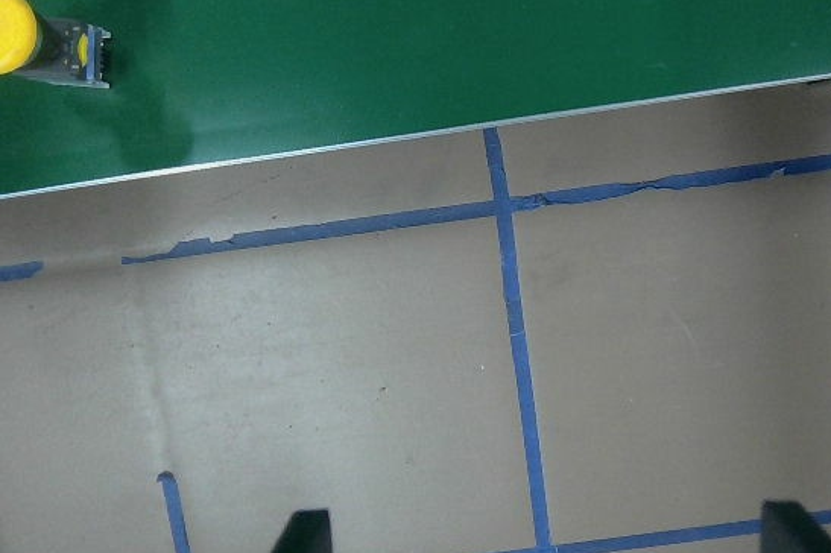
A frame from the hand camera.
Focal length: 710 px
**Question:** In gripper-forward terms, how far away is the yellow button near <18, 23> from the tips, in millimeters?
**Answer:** 164 mm

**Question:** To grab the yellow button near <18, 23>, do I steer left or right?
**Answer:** left

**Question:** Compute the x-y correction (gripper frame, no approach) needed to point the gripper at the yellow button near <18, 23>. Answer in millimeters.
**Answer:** 219 mm left, 147 mm up

